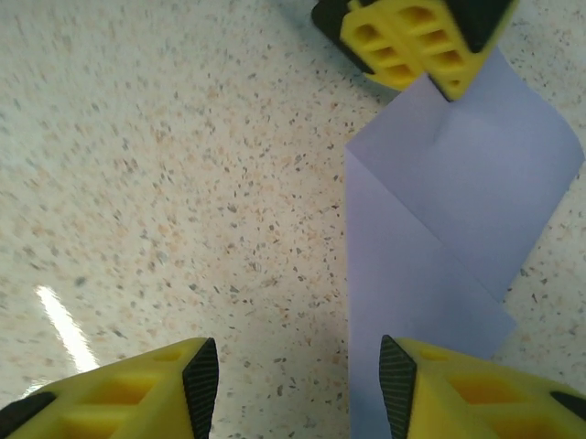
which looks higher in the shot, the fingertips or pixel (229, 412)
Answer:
The fingertips.
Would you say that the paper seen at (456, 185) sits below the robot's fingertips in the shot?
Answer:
No.
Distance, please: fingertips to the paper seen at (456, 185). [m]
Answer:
0.110 m.
